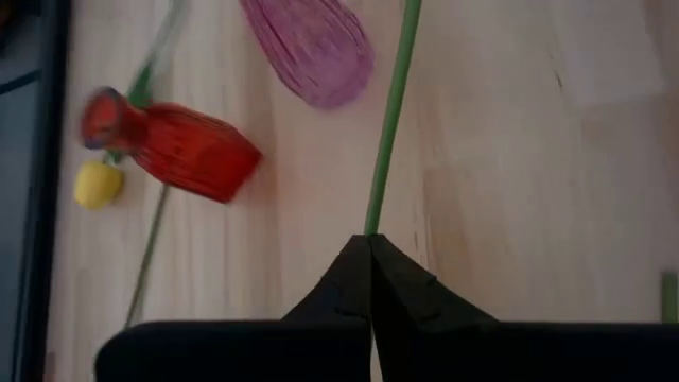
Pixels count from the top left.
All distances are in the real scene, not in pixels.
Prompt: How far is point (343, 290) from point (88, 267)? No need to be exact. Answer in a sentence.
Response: A string stretched from point (343, 290) to point (88, 267) would measure 370 millimetres.

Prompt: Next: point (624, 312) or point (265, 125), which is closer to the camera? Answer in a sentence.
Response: Between point (624, 312) and point (265, 125), the one more in the foreground is point (624, 312).

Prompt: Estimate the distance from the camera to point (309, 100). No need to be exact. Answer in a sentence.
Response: The depth of point (309, 100) is 259 millimetres.

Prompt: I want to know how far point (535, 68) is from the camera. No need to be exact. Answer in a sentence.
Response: The estimated depth of point (535, 68) from the camera is 209 millimetres.

